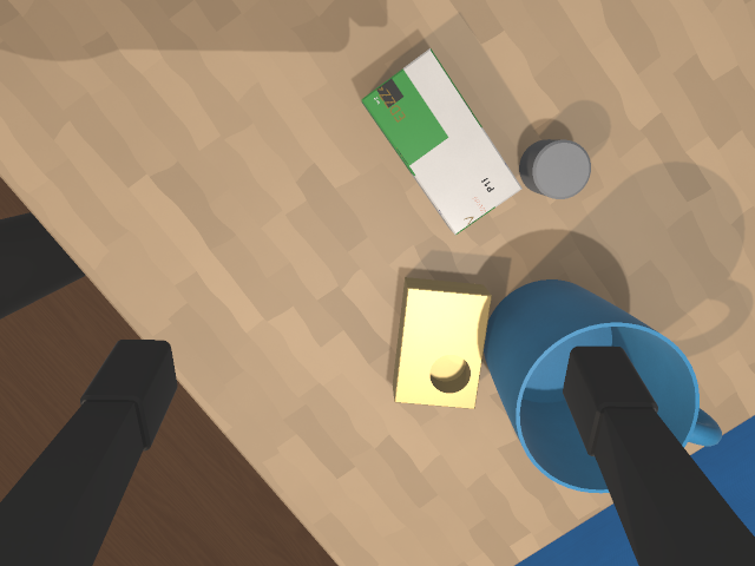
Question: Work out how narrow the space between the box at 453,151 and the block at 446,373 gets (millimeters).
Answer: 30 millimetres

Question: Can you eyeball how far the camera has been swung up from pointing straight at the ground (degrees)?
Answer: 13°

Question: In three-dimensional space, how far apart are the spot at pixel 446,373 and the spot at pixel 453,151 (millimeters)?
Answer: 124 millimetres

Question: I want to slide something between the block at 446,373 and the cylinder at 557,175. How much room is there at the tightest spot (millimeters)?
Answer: 57 millimetres

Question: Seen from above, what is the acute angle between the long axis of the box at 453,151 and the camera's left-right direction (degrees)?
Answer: 54°

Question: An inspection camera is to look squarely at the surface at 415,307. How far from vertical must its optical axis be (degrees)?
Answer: 0°

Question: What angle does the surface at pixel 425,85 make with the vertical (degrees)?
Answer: 90°

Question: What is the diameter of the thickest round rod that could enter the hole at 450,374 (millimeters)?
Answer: 22 millimetres

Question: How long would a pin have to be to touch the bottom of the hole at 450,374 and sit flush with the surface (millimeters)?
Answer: 16 millimetres

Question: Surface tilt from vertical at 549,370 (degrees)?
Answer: 90°

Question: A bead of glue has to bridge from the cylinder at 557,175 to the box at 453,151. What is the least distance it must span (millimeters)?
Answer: 6 millimetres

